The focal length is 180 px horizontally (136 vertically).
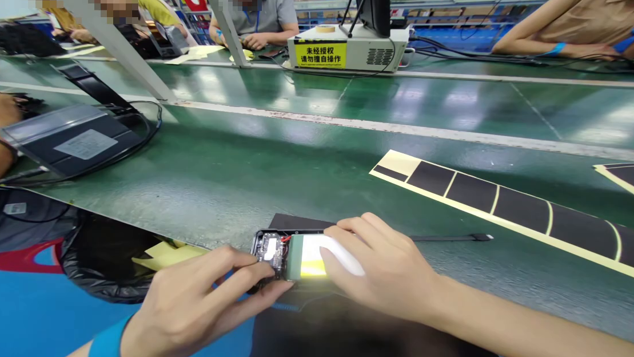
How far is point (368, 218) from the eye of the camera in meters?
0.200

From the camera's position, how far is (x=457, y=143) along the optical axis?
0.392m

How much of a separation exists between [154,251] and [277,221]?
2.207 ft

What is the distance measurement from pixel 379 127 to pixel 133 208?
21.69 inches

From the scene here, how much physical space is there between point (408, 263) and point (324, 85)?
2.913 feet

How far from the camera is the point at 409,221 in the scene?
281mm

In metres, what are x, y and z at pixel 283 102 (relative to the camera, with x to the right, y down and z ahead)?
(-0.937, -2.785, 4.666)

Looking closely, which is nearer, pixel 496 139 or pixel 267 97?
pixel 496 139

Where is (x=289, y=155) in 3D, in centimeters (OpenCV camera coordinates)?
(-5.9, -6.7, 37.5)

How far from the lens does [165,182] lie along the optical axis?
0.345 meters

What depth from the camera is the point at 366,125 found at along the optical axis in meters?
0.441

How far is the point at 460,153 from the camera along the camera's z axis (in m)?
0.373

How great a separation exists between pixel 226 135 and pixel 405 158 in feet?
1.391

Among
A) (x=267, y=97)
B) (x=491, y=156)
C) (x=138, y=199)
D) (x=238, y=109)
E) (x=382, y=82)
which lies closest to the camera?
(x=138, y=199)

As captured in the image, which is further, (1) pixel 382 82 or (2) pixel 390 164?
(1) pixel 382 82

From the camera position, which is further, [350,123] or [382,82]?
[382,82]

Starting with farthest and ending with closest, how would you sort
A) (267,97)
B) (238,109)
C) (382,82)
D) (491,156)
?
(267,97) → (382,82) → (238,109) → (491,156)

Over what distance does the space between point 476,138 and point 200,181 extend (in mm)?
599

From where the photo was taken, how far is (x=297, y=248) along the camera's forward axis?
0.704 feet

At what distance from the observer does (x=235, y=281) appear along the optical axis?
14.6 centimetres

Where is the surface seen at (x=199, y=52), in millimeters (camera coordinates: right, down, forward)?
(-697, -984, 954)

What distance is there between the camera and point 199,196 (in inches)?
12.47

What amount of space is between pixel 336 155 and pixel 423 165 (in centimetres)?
17.2
